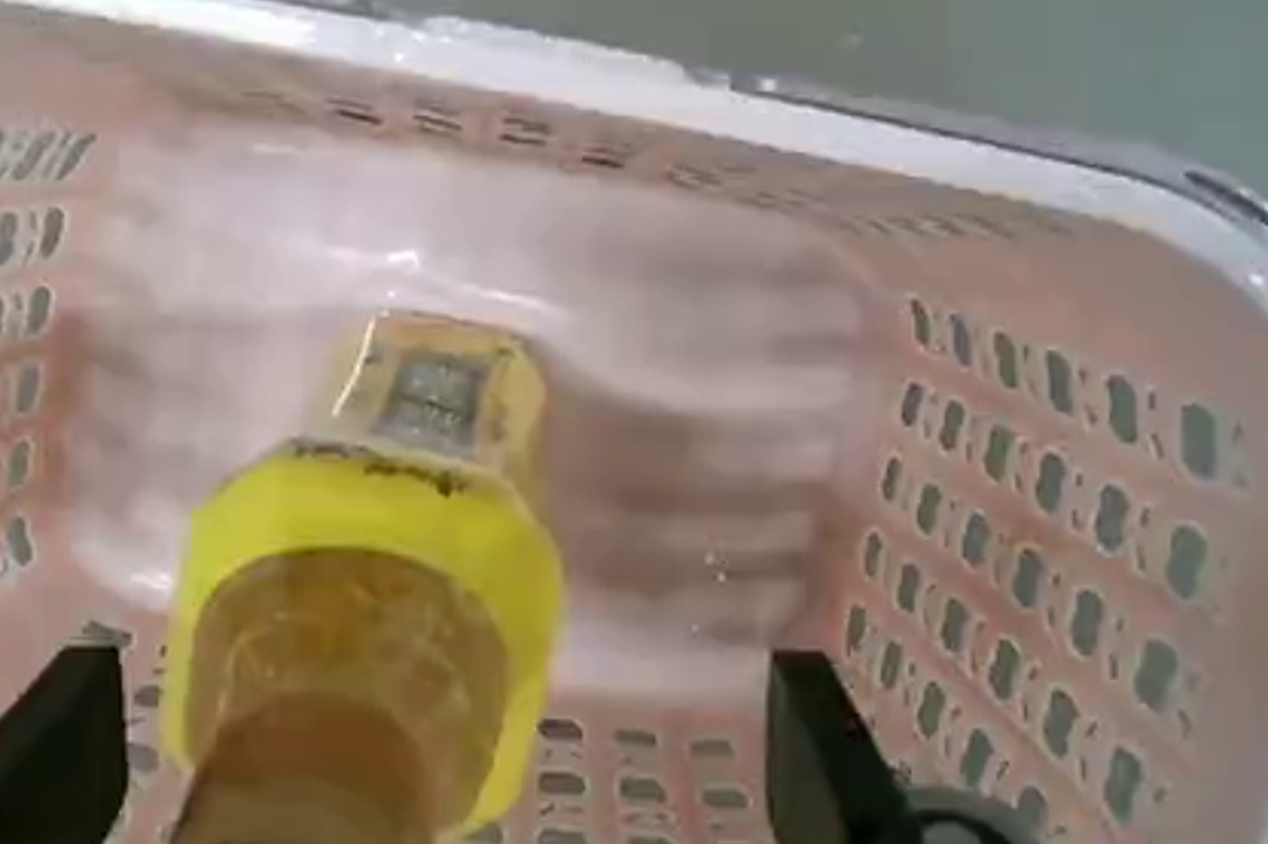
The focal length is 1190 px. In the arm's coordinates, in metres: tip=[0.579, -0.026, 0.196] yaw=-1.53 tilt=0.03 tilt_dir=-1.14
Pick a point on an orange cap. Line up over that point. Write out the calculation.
Orange cap: at (333, 717)
Spot straight below the gripper: (452, 662)
Error right in the image: about -0.013 m
Error up in the image: about 0.000 m
Image right, in the arm's axes = (cos(yaw), sin(yaw)) = (cos(-1.53), sin(-1.53)) = (0.041, -0.999)
Image up, in the arm's axes = (-sin(yaw), cos(yaw)) = (0.999, 0.041)
Move = error right * image right + error up * image up = -0.013 * (0.041, -0.999) + 0.000 * (0.999, 0.041) = (-0.001, 0.013) m
New position = tip + move = (0.579, -0.026) + (-0.001, 0.013) = (0.578, -0.013) m
Length of the move = sqrt((-0.001)^2 + 0.013^2) = 0.013 m
Lined up before the move (within 0.02 m)? 0.013 < 0.02, so yes
